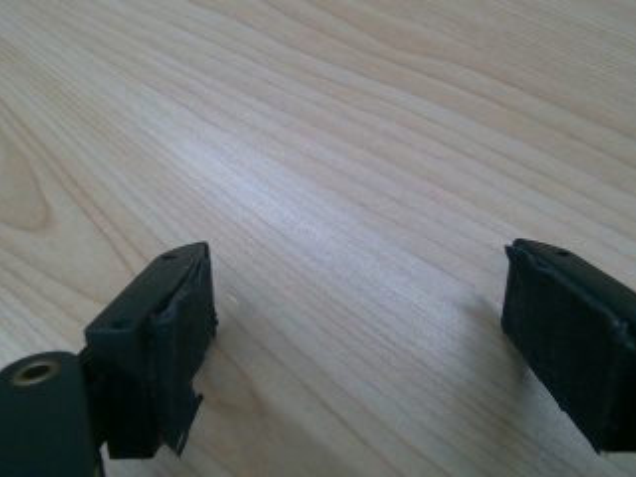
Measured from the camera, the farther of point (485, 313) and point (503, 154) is point (503, 154).
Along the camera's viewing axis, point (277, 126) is 13.8 centimetres out.
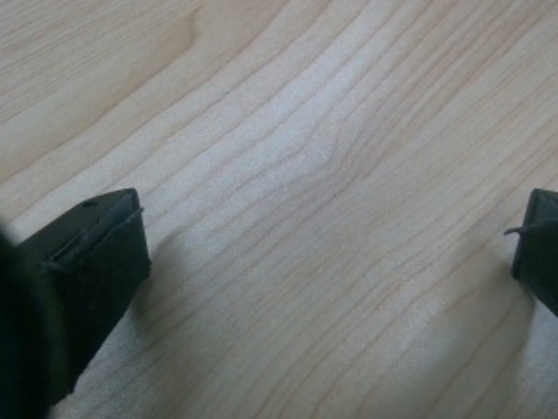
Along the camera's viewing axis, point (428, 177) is 10.4 centimetres out.
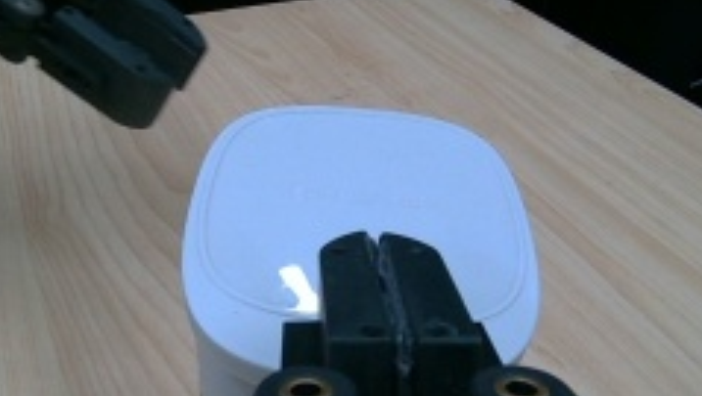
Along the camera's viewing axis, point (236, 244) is 13.2 centimetres out.
